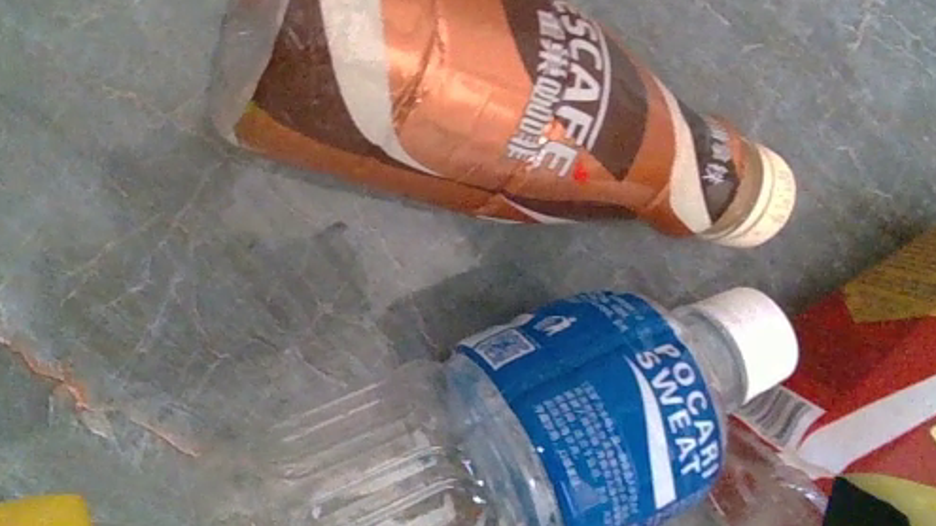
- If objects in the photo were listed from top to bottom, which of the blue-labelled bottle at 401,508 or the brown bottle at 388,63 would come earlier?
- the brown bottle
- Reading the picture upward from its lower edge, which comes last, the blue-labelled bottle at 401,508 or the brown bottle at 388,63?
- the brown bottle
